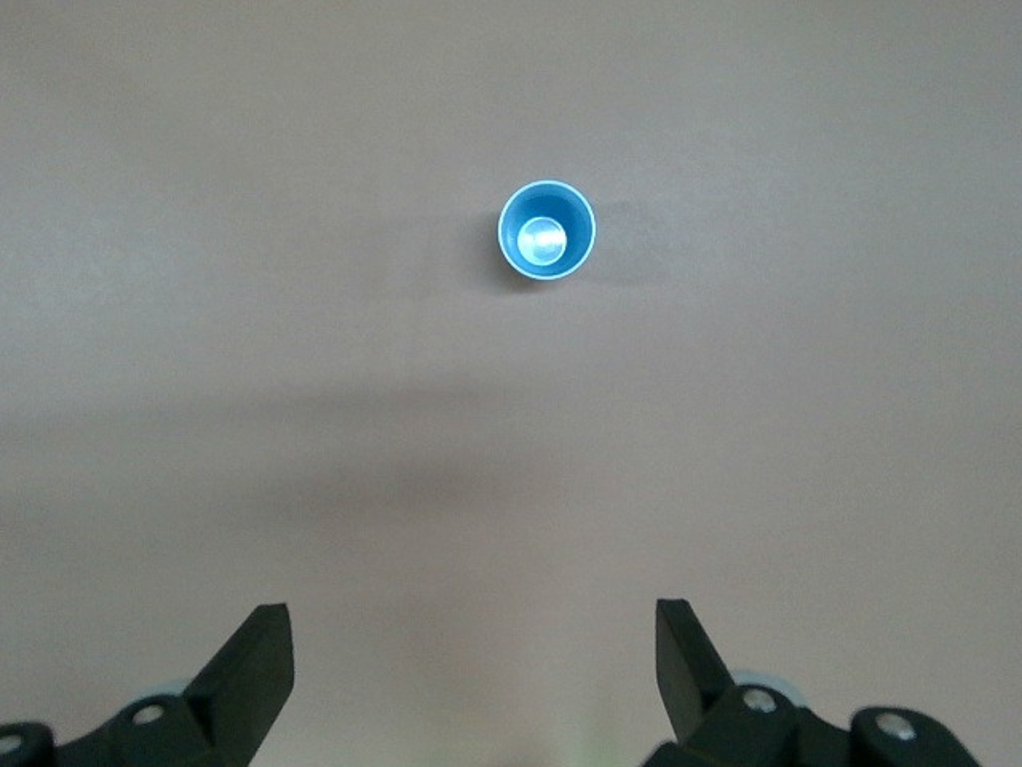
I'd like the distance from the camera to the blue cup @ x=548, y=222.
587 mm.
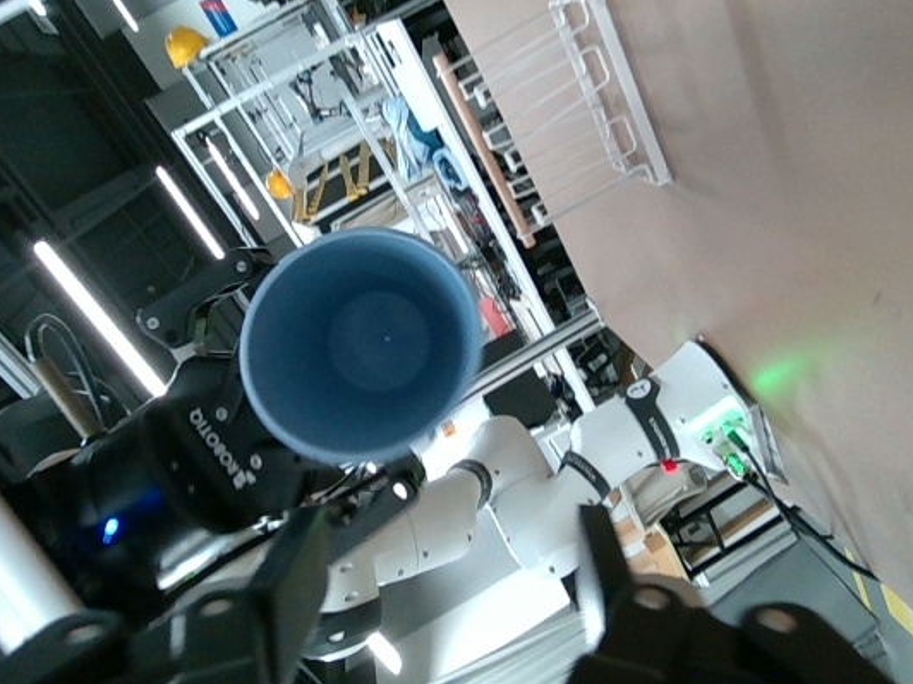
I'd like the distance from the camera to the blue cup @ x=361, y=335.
229 mm.
